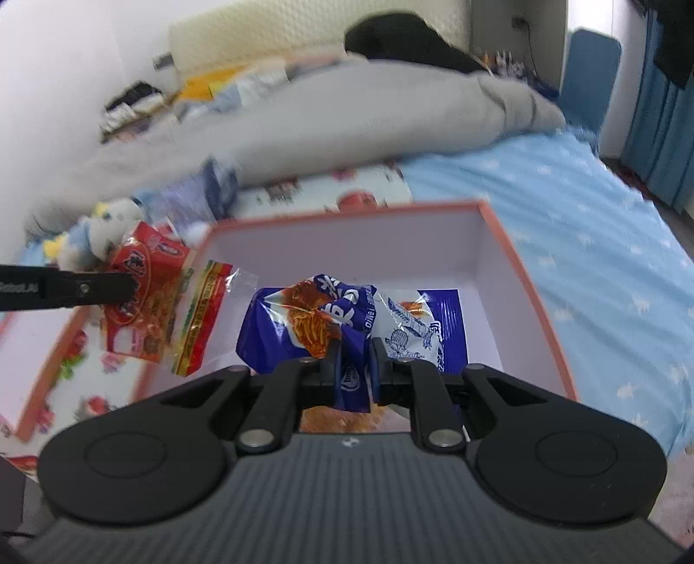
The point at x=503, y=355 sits 31.7 centimetres from the camera.
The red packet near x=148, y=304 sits 17.7 centimetres from the camera.
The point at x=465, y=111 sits 64.5 centimetres from the camera.
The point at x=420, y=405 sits 6.9 centimetres from the camera.
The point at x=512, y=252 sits 28.4 centimetres from the camera.
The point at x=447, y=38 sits 150.5 centimetres from the camera.
